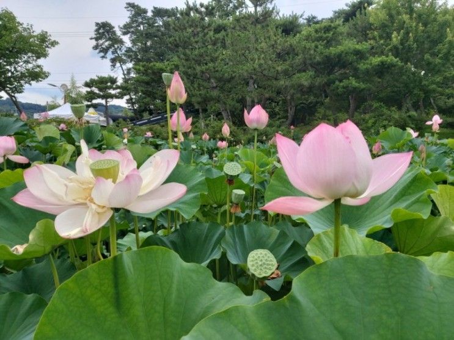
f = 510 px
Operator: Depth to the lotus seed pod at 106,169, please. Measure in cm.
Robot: 72.6 cm.
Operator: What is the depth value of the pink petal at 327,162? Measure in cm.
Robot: 64.1 cm.
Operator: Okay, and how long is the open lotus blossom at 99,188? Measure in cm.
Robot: 24.0 cm.
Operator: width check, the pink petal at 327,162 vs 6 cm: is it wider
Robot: Yes.
